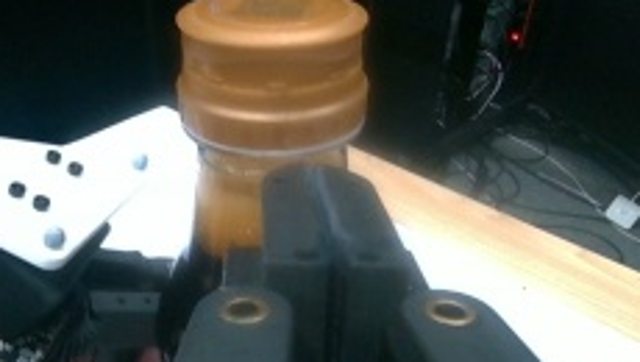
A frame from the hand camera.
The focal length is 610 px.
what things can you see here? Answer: there's a bottle with an orange-gold cap, a black gripper, a white piece with dark holes, a wooden edge, and some cables in the background.
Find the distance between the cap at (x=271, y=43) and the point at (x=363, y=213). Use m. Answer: 0.041 meters
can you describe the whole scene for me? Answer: a black gripper is in the foreground with a capped bottle standing just behind it. there's a brightly lit surface with a wooden edge, and a white part with dark holes off to the left. the background is dark, with loose cables and a small red light on the right.
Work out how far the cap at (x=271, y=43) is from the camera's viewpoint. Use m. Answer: 0.115 meters
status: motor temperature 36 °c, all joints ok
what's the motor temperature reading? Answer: 36 °c
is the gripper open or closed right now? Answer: it looks closed, with the two black fingers pressed together.
